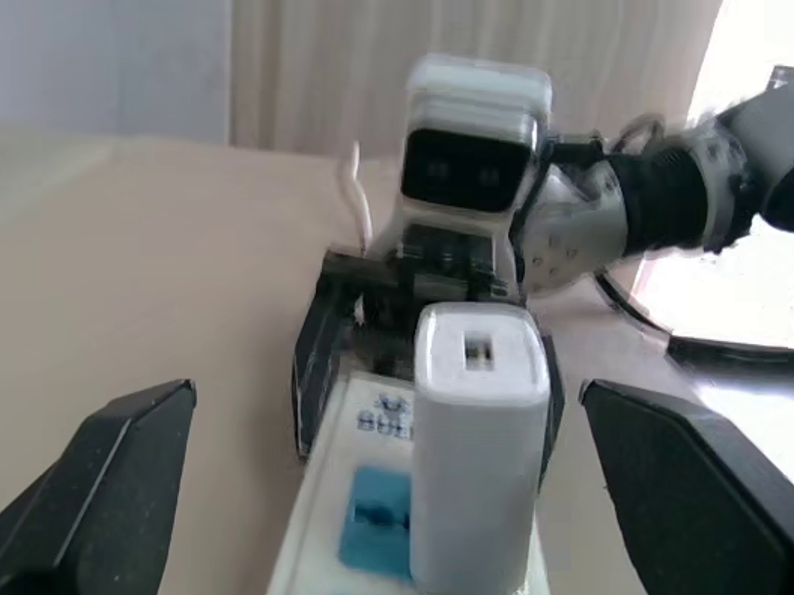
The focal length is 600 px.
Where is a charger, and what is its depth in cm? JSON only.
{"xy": [480, 447], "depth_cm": 10.0}
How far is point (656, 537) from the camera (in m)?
0.080
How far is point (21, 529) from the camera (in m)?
0.061
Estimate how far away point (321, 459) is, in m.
0.155
